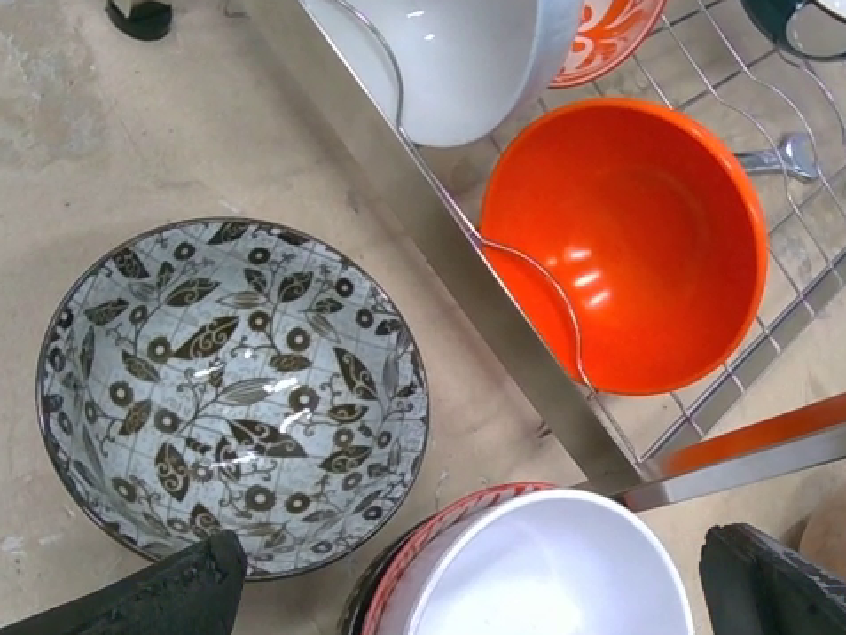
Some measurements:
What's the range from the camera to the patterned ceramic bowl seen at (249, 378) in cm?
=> 28.3 centimetres
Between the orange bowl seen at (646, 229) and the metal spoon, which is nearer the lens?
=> the orange bowl
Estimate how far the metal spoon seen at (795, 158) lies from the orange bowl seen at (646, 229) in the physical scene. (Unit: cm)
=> 27.4 centimetres
